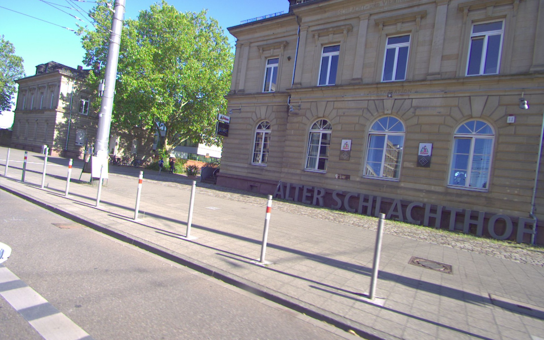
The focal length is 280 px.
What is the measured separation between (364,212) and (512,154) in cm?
578

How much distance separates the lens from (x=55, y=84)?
34.6 m

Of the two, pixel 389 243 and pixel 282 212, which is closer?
pixel 389 243

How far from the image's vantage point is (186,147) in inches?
2863

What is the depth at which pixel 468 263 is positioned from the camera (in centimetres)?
619

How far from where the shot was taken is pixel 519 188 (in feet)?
33.1

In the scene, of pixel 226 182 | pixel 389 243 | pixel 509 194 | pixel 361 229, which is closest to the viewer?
pixel 389 243

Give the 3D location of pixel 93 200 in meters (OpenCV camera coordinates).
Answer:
(-5.45, 0.66, 8.48)

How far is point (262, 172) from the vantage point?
668 inches

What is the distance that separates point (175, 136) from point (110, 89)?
3139 cm

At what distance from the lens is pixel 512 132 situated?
10300 mm

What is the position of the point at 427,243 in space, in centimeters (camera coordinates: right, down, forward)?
(437, 180, 793)

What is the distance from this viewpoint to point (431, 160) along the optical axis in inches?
458

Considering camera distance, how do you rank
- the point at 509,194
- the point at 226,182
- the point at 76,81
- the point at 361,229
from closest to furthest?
the point at 361,229, the point at 509,194, the point at 226,182, the point at 76,81

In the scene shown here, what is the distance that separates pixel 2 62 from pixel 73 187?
4839 centimetres

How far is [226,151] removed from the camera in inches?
735

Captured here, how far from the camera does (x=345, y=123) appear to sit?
13826mm

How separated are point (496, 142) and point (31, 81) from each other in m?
51.2

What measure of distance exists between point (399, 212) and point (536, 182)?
4668 mm

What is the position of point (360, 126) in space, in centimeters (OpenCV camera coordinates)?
(417, -235, 1337)

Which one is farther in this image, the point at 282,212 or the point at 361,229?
the point at 282,212

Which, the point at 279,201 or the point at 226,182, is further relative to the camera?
the point at 226,182

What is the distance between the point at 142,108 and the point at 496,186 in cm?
3471
